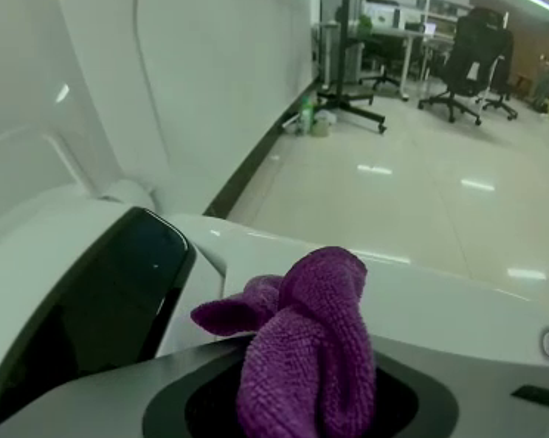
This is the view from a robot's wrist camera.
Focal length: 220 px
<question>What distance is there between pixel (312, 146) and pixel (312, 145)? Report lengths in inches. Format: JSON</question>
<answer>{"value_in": 0.9}</answer>
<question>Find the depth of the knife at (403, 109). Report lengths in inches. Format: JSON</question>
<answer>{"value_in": null}</answer>
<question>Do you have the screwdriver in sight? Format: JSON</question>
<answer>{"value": false}</answer>
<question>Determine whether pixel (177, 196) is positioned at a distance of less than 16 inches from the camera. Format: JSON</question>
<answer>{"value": false}</answer>
